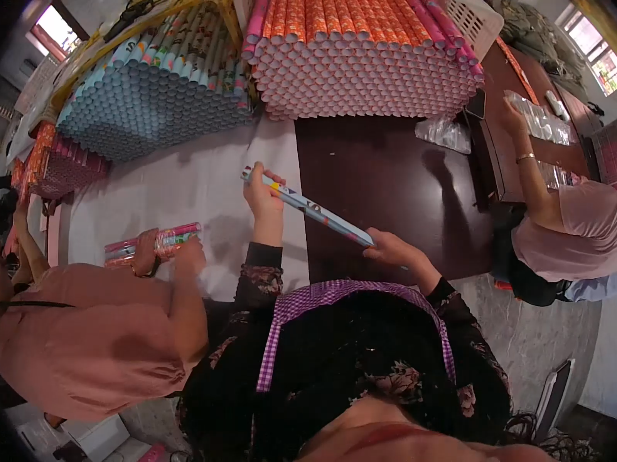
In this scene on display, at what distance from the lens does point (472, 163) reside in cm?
62.9

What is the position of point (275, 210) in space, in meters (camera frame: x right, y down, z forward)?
(-0.065, -0.040, 0.457)

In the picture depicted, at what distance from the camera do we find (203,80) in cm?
47.1

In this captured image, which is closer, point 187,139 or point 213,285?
point 213,285

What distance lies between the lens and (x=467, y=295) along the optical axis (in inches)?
50.82

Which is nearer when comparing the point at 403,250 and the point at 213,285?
the point at 403,250

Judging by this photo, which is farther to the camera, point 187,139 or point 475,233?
point 187,139

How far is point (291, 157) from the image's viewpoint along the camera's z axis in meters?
0.67

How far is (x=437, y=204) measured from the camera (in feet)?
2.15

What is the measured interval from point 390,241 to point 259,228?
10.63 inches

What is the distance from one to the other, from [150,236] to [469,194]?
1033 mm

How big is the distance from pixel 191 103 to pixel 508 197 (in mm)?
990

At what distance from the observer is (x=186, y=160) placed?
0.70 meters

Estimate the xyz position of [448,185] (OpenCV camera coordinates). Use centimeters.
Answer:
(44.7, -14.8, 65.7)

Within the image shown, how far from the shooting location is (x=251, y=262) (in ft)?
1.48

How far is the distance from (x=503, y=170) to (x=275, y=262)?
0.74 meters

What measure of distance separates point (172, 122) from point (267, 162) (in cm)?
33.8

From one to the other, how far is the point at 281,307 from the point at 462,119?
0.87 meters

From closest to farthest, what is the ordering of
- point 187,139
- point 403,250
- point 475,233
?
1. point 403,250
2. point 475,233
3. point 187,139

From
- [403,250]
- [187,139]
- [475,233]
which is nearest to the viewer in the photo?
[403,250]

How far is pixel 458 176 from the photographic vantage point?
65.1 centimetres

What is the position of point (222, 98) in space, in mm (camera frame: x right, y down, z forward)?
(-236, -358, 537)

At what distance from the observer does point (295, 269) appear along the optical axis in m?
0.63
